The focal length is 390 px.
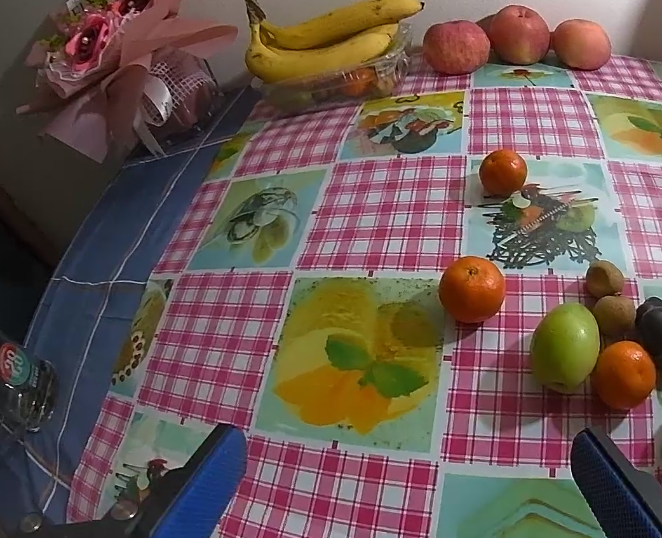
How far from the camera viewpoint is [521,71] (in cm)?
38.8

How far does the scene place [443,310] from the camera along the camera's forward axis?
0.788 ft

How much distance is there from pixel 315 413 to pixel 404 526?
0.088 m

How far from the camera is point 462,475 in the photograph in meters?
0.175

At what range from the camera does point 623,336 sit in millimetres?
176

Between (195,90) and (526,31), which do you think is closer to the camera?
(526,31)

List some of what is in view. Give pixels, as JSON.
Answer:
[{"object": "glass mug", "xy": [9, 380]}, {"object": "bouquet", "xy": [120, 37]}]

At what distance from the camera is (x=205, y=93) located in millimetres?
550

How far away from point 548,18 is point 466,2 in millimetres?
109

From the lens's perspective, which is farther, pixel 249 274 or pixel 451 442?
pixel 249 274

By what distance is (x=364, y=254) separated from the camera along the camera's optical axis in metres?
0.288

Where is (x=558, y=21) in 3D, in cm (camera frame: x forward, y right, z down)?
(37.3, 27.1, -33.8)

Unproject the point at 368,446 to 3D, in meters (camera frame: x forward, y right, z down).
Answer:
(0.204, 0.019, 0.100)

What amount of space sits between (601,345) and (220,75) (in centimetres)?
64.8

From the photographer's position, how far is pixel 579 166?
0.271m

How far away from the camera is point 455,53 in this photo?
38.4cm

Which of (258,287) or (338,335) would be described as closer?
(338,335)

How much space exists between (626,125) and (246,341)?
393 mm
